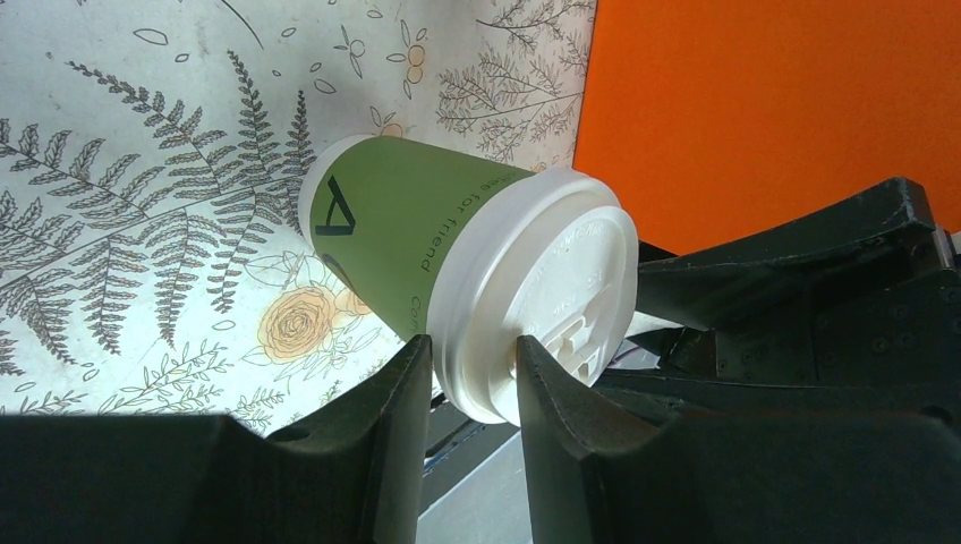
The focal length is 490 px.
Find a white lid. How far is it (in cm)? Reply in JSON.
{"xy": [538, 269], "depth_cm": 13.5}
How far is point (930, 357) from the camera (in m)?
0.15
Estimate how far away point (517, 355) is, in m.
0.14
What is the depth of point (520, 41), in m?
0.26
